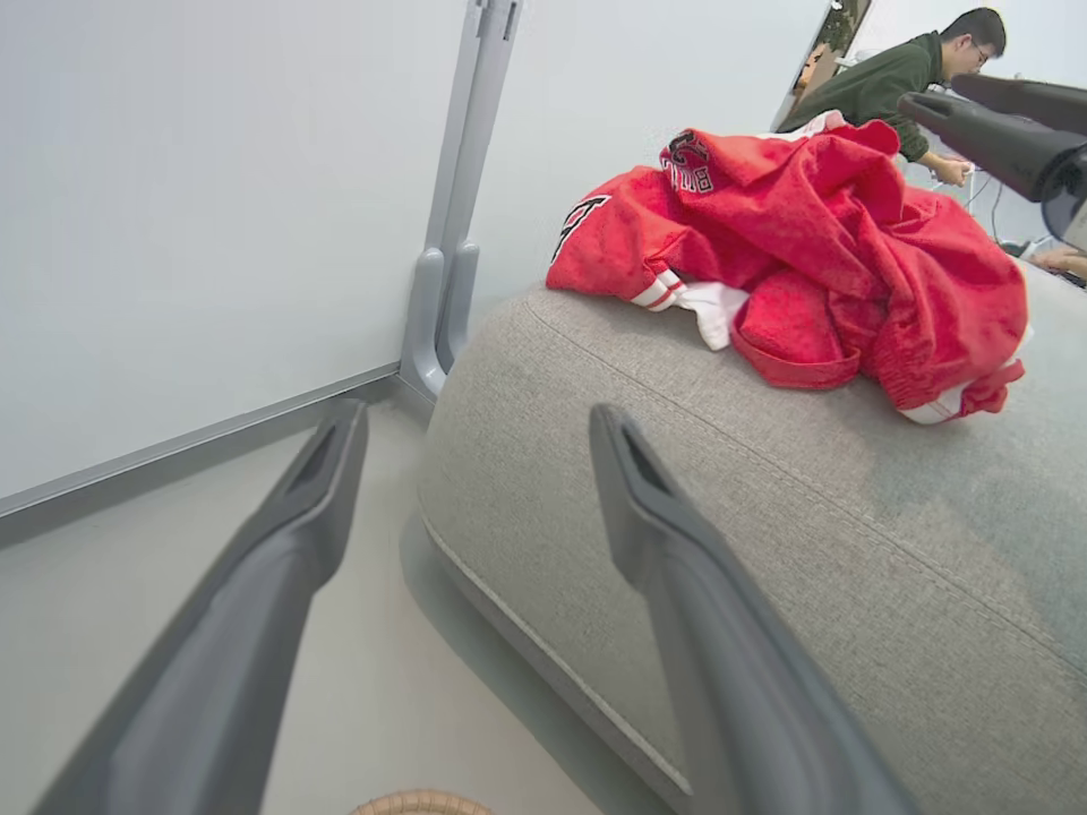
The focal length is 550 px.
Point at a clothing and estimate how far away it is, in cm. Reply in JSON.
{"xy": [789, 260], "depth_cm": 32.5}
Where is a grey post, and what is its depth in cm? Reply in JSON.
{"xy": [444, 282], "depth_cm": 72.3}
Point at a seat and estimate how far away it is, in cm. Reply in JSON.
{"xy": [813, 545], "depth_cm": 27.9}
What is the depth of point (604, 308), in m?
0.38
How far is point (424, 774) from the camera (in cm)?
42.4
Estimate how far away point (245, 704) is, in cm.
5.7
